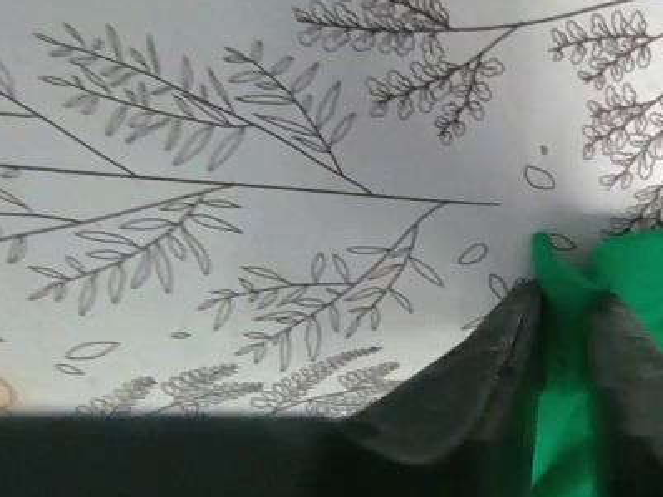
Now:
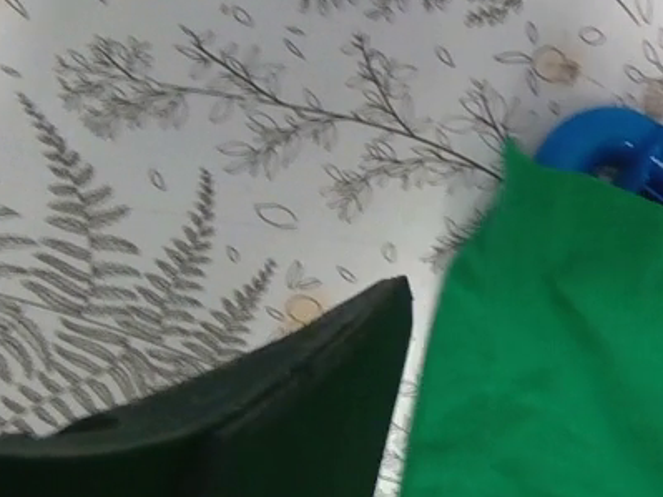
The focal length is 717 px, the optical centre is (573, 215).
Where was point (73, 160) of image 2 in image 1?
out of view
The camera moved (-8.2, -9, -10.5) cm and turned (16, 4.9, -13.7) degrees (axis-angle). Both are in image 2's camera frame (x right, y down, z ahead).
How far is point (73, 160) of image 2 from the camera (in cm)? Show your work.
In image 1: out of view, so can't triangulate
Depth by eye ≈ 17.3 cm
